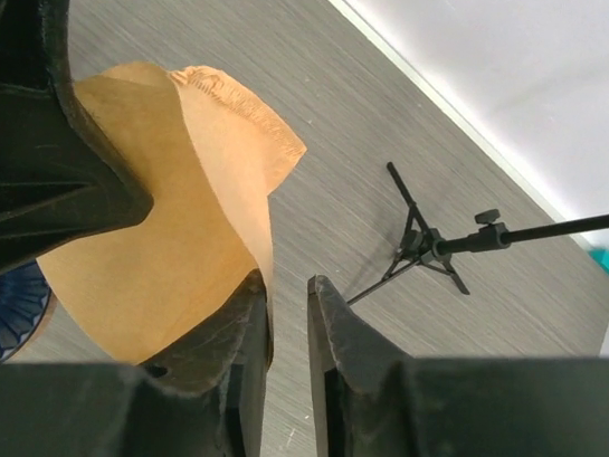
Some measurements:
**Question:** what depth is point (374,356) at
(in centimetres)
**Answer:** ~8.1 cm.

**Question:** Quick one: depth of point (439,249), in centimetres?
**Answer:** ~50.0 cm.

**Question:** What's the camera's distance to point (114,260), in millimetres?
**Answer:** ~171 mm.

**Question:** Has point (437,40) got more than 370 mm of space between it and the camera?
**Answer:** Yes.

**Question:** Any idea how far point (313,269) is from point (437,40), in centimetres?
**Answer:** ~31.6 cm.

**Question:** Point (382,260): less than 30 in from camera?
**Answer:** Yes.

